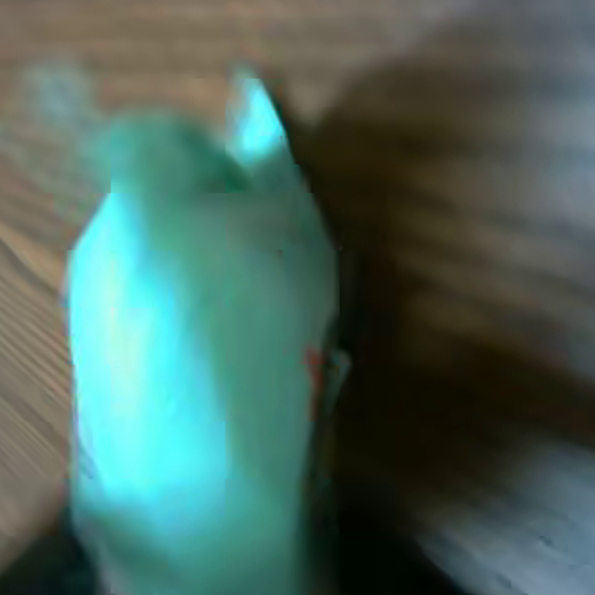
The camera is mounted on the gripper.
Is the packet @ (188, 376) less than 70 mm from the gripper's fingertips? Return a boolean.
true

